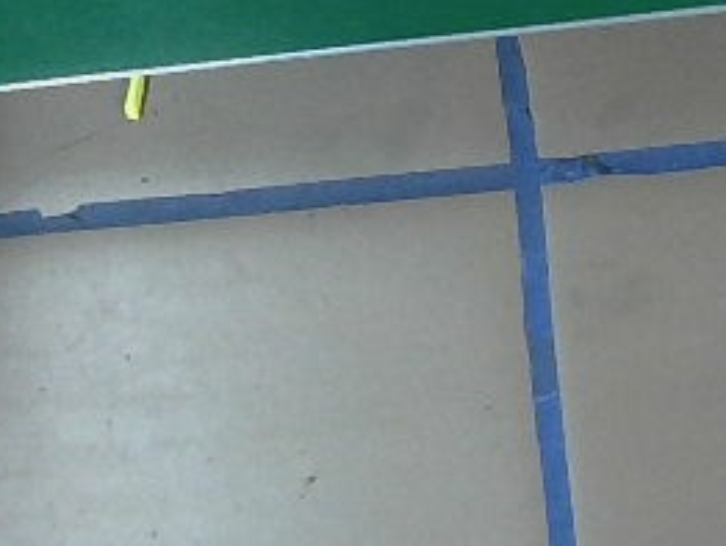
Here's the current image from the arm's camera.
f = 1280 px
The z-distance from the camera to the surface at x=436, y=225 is 487 millimeters.
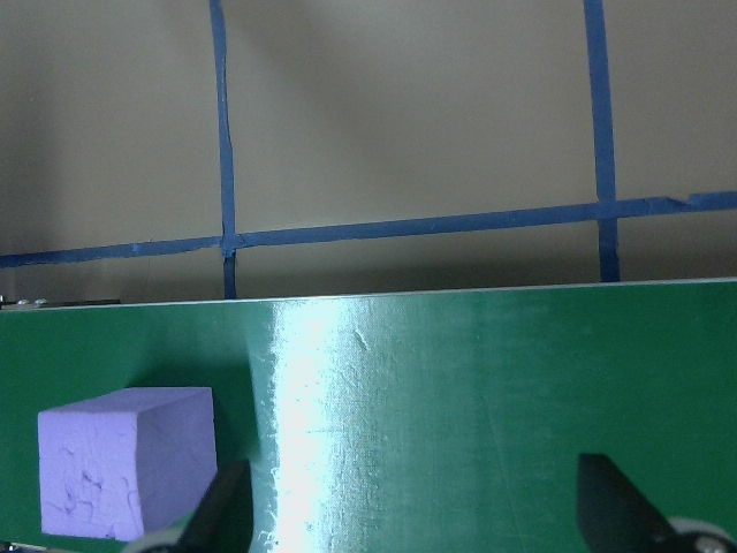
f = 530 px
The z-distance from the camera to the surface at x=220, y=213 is 372 millimeters.
